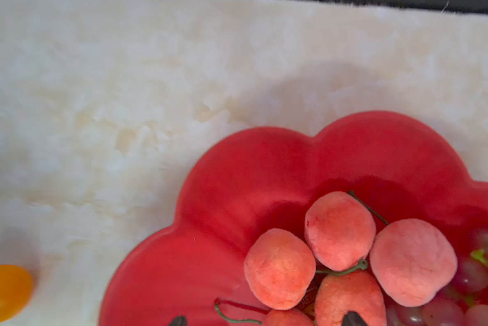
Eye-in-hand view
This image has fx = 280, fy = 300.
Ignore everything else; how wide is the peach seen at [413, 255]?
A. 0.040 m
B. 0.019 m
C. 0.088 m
A.
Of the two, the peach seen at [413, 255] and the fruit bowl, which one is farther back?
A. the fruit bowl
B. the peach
A.
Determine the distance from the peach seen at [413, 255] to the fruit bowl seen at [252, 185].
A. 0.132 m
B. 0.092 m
B.
